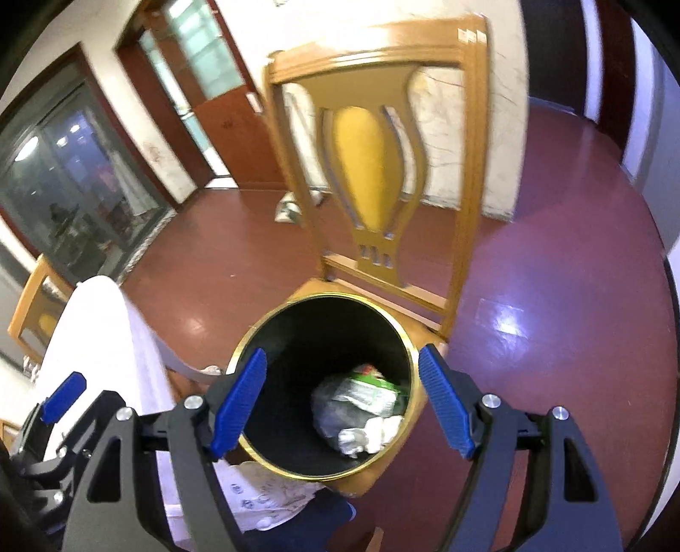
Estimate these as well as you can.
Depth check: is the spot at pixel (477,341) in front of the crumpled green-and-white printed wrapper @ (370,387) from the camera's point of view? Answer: No
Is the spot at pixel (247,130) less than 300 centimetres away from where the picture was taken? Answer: Yes
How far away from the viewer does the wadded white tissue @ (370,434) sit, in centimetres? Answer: Approximately 37.5 centimetres
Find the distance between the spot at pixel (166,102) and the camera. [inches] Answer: Approximately 70.0 inches
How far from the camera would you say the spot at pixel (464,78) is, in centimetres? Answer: Approximately 19.9 centimetres
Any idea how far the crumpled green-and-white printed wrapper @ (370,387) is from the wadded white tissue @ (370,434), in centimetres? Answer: Approximately 8.4 centimetres
